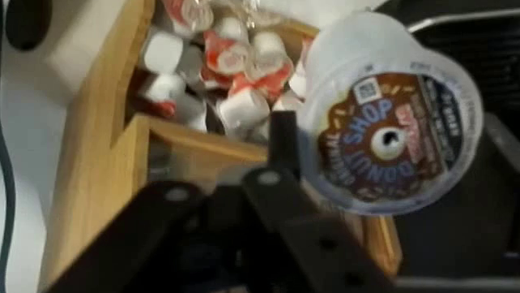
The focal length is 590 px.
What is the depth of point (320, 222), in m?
0.102
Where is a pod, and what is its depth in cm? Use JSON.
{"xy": [385, 115], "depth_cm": 15.5}
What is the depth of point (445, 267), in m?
0.425
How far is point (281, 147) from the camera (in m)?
0.142
